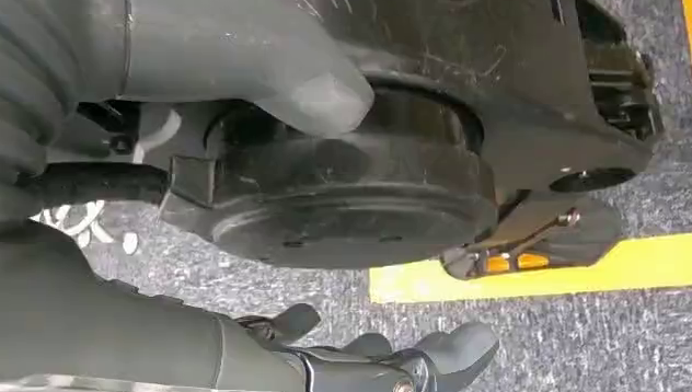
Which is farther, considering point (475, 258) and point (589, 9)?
point (475, 258)

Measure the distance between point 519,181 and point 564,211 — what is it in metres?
0.14

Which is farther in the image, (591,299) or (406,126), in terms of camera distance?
(591,299)

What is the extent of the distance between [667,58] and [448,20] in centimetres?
44.8

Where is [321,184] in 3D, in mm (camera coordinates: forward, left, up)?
(136, 7, 3)

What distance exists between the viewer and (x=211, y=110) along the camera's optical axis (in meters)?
0.16

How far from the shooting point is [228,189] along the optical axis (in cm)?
14.7

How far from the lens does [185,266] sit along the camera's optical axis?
3.017 ft

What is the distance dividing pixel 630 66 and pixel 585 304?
34.8 cm

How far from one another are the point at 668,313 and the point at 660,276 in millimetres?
36

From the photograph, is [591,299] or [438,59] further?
[591,299]

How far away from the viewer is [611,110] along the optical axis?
8.81 inches

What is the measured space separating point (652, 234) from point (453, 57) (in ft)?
1.36

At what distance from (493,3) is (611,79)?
3.13 inches

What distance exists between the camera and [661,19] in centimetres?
49.1

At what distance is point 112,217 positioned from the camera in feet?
3.69

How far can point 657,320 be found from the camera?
442mm

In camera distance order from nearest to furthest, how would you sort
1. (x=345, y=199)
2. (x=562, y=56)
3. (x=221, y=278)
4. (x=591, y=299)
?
(x=345, y=199) → (x=562, y=56) → (x=591, y=299) → (x=221, y=278)

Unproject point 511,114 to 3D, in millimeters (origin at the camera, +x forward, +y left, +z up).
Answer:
(171, -61, 30)

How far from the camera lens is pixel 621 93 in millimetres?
220

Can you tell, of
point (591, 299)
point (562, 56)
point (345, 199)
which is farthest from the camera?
point (591, 299)

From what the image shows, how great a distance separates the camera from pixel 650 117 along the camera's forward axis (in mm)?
222

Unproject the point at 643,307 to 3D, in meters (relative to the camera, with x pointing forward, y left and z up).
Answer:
(0.452, -0.296, -0.111)
